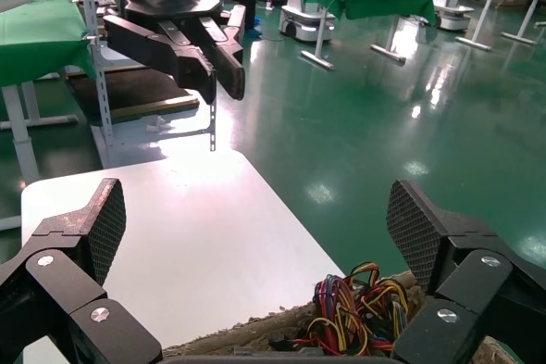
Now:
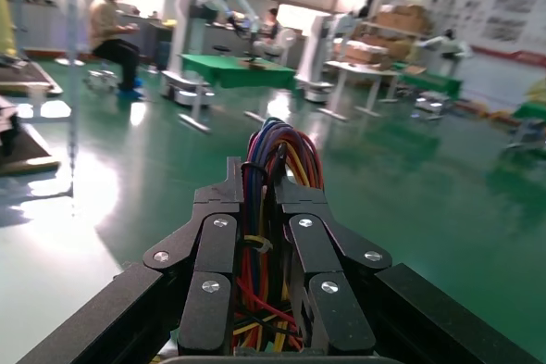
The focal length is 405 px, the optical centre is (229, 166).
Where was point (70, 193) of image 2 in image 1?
[211, 130]
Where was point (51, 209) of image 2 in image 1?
[191, 145]
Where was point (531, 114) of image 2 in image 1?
out of view
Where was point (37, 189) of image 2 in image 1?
[179, 126]
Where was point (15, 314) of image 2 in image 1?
[196, 237]
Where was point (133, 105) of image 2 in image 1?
[253, 43]
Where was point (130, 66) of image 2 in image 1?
[249, 3]
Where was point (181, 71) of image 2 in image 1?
[302, 5]
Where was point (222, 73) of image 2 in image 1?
[348, 3]
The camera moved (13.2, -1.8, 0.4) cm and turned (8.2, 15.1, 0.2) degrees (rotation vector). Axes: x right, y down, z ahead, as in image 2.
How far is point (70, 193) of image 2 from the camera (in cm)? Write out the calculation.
In image 1: (211, 130)
Lens distortion: small
Without the rotation = (211, 130) rotated by (-8.2, -15.1, -0.2) degrees = (100, 188)
Disparity in x = 100 − 70 = 30 px
Pixels from centre = 100 − 229 = -129 px
Depth = (focal length × move right − pixels from centre × move ahead) / disparity = (405 × 13.2 − (-129) × 0.4) / 30 = (5346 − (-51.6)) / 30 = 5397.6 / 30 = 179.9 cm
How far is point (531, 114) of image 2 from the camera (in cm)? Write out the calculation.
In image 1: out of view, so can't triangulate
Depth ≈ 583.4 cm
